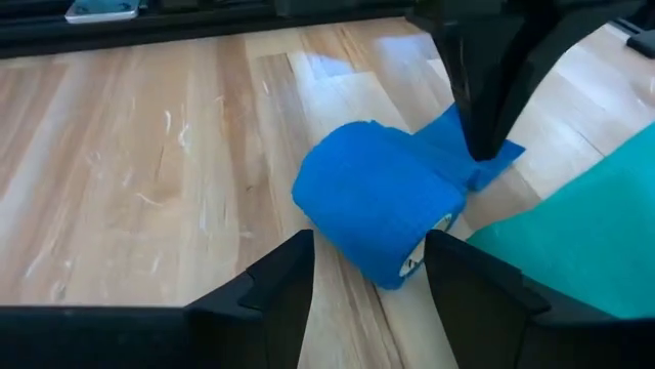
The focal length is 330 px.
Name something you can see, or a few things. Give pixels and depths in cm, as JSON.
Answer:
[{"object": "bandage", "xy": [374, 205], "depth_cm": 12.1}]

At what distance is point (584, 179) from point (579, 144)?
1.30 inches

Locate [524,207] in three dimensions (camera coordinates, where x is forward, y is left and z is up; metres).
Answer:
(0.163, -0.096, -0.010)

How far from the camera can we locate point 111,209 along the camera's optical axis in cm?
16.4

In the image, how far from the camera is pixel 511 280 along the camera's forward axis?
2.64 inches

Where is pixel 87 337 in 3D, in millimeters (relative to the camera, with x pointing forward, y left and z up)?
(35, 26, -16)

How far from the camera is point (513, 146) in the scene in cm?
19.1

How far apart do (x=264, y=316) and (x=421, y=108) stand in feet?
0.629

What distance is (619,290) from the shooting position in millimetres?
132

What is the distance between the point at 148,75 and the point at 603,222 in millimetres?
299

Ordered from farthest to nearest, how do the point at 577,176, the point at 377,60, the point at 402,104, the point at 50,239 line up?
the point at 377,60, the point at 402,104, the point at 577,176, the point at 50,239

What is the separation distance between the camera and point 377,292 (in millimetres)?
134

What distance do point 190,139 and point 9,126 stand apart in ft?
0.391

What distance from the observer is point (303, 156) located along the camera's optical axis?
0.188 metres

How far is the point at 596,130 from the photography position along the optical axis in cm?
20.2

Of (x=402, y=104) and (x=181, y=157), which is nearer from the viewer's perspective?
(x=181, y=157)

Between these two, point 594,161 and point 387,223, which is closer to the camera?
point 387,223

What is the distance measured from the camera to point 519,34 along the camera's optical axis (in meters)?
0.131
